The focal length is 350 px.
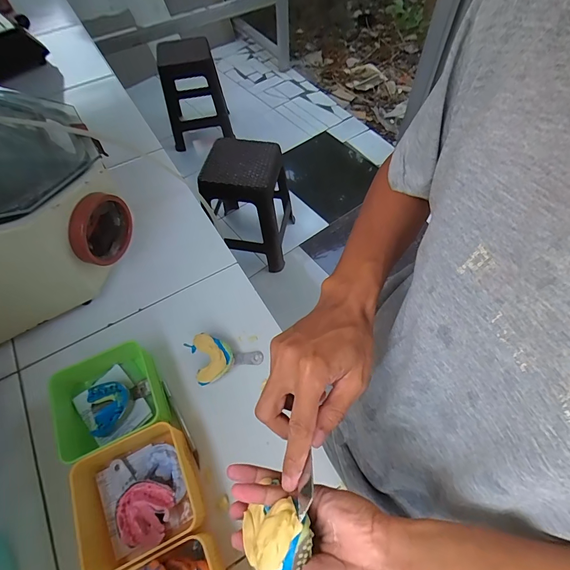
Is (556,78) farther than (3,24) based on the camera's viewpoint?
No

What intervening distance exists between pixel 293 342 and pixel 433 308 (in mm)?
108

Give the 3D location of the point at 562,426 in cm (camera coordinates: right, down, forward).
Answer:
(13.5, 6.9, 16.9)

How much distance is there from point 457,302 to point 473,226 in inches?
1.97

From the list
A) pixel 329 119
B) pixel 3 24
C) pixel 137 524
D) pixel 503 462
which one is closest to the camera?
pixel 503 462

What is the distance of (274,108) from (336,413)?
2368mm

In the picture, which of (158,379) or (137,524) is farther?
(158,379)

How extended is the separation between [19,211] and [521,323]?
22.11 inches

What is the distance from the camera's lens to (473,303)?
21.3 centimetres

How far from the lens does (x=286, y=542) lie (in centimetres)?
22.7

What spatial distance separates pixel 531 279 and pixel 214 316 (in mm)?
507

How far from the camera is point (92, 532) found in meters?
0.421

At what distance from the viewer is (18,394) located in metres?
0.550

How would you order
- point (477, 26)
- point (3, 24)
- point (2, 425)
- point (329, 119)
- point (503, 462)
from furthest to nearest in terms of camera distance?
1. point (329, 119)
2. point (3, 24)
3. point (2, 425)
4. point (477, 26)
5. point (503, 462)

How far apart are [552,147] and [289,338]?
8.03 inches

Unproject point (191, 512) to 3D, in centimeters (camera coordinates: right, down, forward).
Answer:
(-11.8, 28.7, 44.0)

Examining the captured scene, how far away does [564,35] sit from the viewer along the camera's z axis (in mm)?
180

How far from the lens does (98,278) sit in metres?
0.592

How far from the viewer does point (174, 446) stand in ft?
1.522

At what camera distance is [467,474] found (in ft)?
0.811

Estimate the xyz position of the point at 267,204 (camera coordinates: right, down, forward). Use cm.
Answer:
(-7.0, -31.3, 134.9)

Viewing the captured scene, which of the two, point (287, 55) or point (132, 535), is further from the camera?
point (287, 55)

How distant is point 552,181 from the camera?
0.545 ft
